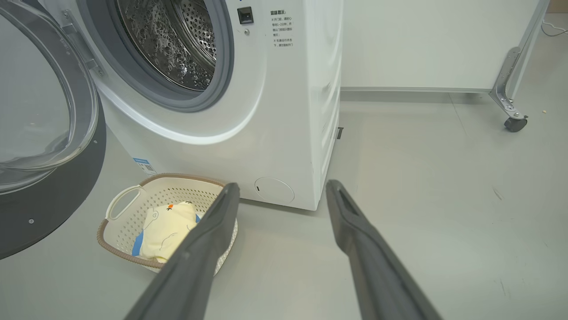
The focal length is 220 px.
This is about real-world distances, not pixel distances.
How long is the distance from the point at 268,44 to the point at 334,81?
0.315m

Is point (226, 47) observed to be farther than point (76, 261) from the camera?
No

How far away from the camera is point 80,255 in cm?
59.8

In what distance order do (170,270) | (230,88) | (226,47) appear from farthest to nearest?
(230,88) > (226,47) > (170,270)

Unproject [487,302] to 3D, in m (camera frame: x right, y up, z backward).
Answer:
(0.381, -0.265, -0.393)

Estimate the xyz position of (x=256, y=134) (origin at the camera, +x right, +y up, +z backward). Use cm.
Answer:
(-5.4, 5.2, -44.6)

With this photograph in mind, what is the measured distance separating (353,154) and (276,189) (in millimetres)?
340

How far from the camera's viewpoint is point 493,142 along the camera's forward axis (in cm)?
69.8

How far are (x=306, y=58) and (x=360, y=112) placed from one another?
69.2 cm

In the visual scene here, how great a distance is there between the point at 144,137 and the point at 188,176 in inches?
6.29

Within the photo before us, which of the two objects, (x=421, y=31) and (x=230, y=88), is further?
(x=421, y=31)

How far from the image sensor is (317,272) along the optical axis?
1.583ft

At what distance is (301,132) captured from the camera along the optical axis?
1.341ft

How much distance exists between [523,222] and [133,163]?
1.253m

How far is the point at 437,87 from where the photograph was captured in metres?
0.864

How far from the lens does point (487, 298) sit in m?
0.399

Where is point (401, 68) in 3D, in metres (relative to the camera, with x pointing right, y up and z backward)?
(0.459, 0.357, -0.853)

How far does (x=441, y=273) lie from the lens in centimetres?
44.5

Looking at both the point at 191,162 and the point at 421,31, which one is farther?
the point at 421,31

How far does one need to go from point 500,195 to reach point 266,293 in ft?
2.074

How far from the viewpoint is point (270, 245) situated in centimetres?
54.8

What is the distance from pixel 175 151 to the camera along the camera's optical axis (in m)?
0.580

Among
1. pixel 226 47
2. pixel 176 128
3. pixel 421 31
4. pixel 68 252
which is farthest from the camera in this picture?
pixel 421 31
